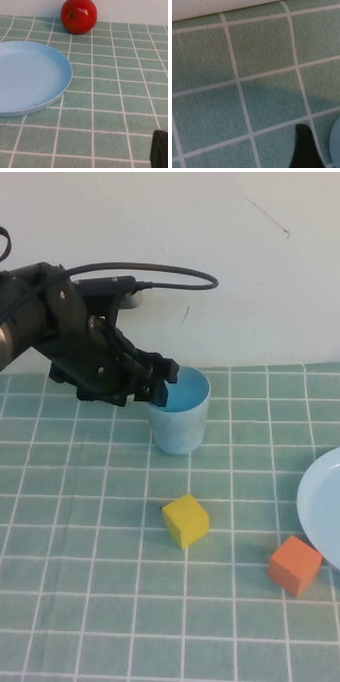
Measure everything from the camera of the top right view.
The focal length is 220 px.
Query: How far does the surface at [335, 8] lie from the point of view of this shot (inches)? Just the number.
Result: 8
Query: how far away is the surface at [259, 26] from the surface at [335, 8]
Give it in inches. Just the number.
Result: 3
Query: Depth reading at the surface at [274, 54] (inches)? Just the number.
Result: 8
Query: The surface at [259, 26] is less than 12 inches from camera, true? Return a boolean.
Result: true
Query: Let me know the depth of the surface at [305, 59]. Give it in inches. Just the number.
Result: 8
Query: In this picture, how far from the camera is the surface at [336, 65] (inches)? Just the number.
Result: 8
Query: depth of the surface at [237, 45]
Give it in inches. Just the number.
Result: 8
